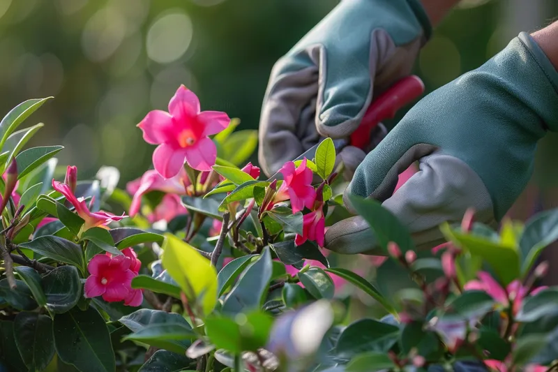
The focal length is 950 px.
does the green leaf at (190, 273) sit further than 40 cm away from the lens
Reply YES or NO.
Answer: YES
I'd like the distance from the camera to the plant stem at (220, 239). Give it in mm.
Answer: Somewhere near 691 mm.
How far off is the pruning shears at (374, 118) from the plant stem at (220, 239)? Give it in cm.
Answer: It's about 21.6 cm.
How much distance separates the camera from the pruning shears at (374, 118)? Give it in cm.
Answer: It's 83.7 cm away.
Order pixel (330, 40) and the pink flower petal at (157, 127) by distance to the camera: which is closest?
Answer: The pink flower petal at (157, 127) is closer to the camera.
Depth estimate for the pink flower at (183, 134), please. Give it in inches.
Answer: Estimated at 28.8 in.
